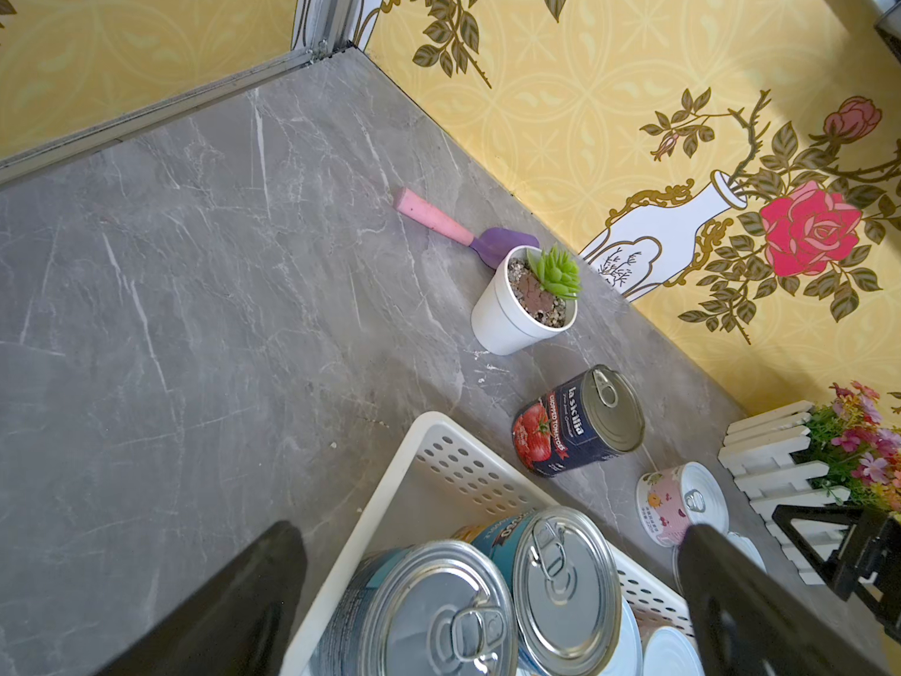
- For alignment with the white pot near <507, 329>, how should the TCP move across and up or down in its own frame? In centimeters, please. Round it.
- The in-plane displacement from the gripper axis to the white pot near <507, 329> amounts to 2 centimeters to the right and 10 centimeters down.
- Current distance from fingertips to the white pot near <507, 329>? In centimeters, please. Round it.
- 30 centimeters in a straight line.
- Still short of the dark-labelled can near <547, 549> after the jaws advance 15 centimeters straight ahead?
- No.
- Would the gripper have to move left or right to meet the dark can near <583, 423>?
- Right, I think.
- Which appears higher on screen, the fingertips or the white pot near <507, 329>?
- The white pot near <507, 329> is higher in the image.
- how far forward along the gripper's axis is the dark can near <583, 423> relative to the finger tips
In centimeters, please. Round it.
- Roughly 19 centimeters.
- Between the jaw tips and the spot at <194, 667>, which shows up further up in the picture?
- The jaw tips are further up in the picture.
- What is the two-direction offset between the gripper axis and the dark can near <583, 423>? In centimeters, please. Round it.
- The in-plane displacement from the gripper axis to the dark can near <583, 423> amounts to 8 centimeters to the right and 13 centimeters down.
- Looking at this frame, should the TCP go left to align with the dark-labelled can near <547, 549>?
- No.
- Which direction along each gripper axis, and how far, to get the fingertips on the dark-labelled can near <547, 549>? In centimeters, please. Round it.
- Go 4 centimeters to the right, 14 centimeters down and 10 centimeters forward.
